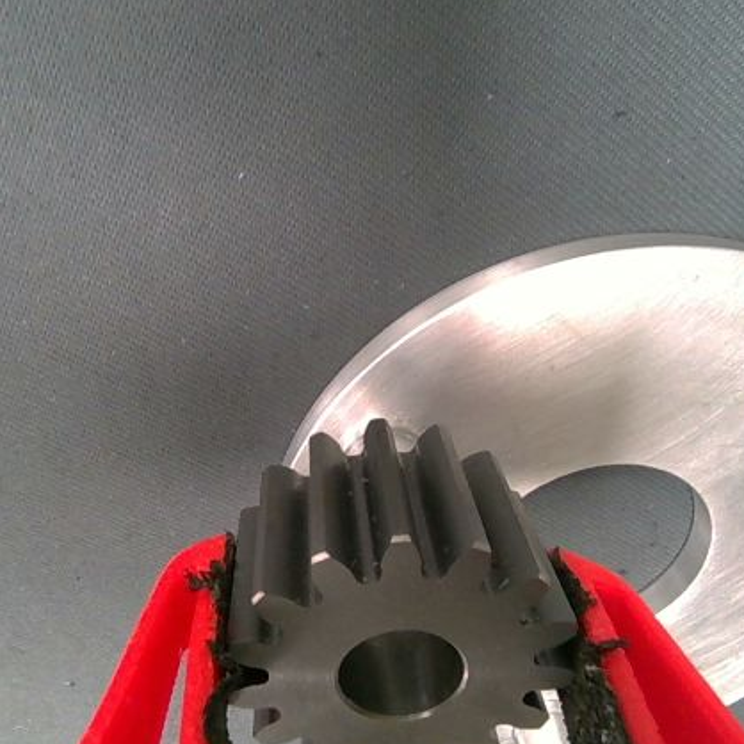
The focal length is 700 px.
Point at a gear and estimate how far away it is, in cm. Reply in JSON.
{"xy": [404, 614], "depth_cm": 7.7}
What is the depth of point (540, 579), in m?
0.076
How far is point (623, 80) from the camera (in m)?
0.109
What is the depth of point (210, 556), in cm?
8.7
